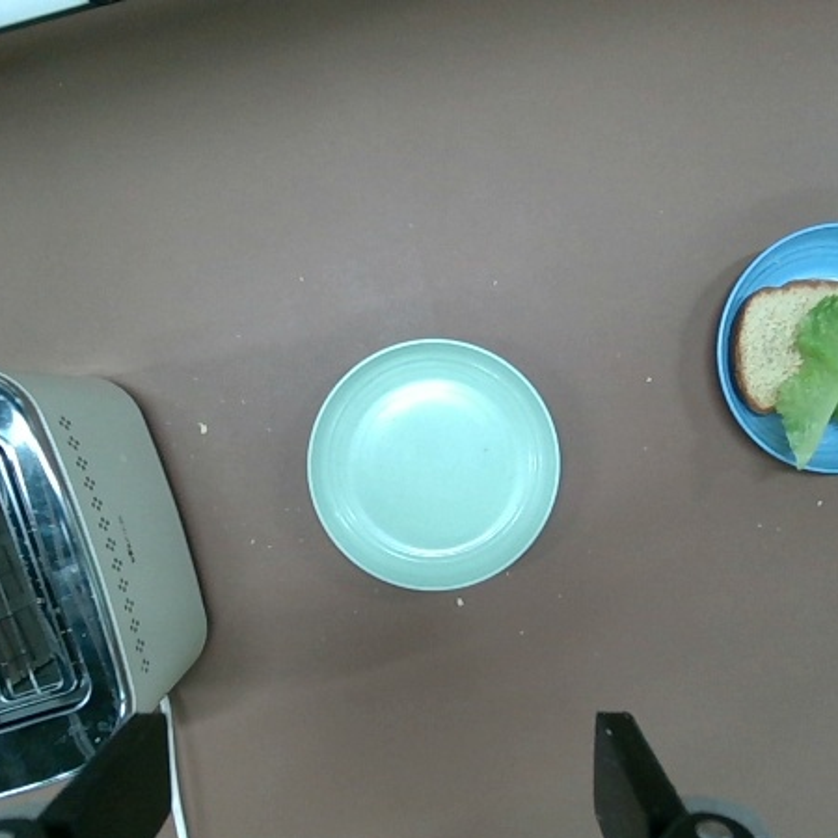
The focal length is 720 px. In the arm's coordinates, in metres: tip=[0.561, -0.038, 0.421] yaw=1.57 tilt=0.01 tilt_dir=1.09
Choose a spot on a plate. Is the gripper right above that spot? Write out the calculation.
Plate: at (434, 457)
Going straight down, the gripper lands at: (415, 484)
Error right in the picture ≈ 0.017 m
Error up in the picture ≈ 0.022 m
Picture right, in the arm's axes = (cos(yaw), sin(yaw)) = (cos(1.57), sin(1.57)) = (0.001, 1.000)
Picture up, in the arm's axes = (-sin(yaw), cos(yaw)) = (-1.000, 0.001)
Move = error right * picture right + error up * picture up = 0.017 * (0.001, 1.000) + 0.022 * (-1.000, 0.001) = (-0.022, 0.017) m
Goal = tip + move = (0.561, -0.038) + (-0.022, 0.017) = (0.539, -0.021) m
Length of the move = sqrt((-0.022)^2 + 0.017^2) = 0.028 m
Lined up (within 0.02 m)? 0.028 >= 0.02, so no
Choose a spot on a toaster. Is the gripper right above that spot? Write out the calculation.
Toaster: at (28, 479)
Going straight down, the gripper lands at: (415, 484)
Error right in the picture ≈ -0.215 m
Error up in the picture ≈ 0.031 m
Picture right, in the arm's axes = (cos(yaw), sin(yaw)) = (cos(1.57), sin(1.57)) = (0.001, 1.000)
Picture up, in the arm's axes = (-sin(yaw), cos(yaw)) = (-1.000, 0.001)
Move = error right * picture right + error up * picture up = -0.215 * (0.001, 1.000) + 0.031 * (-1.000, 0.001) = (-0.031, -0.215) m
Goal = tip + move = (0.561, -0.038) + (-0.031, -0.215) = (0.530, -0.253) m
Length of the move = sqrt((-0.031)^2 + (-0.215)^2) = 0.217 m
Lined up (within 0.02 m)? 0.217 >= 0.02, so no
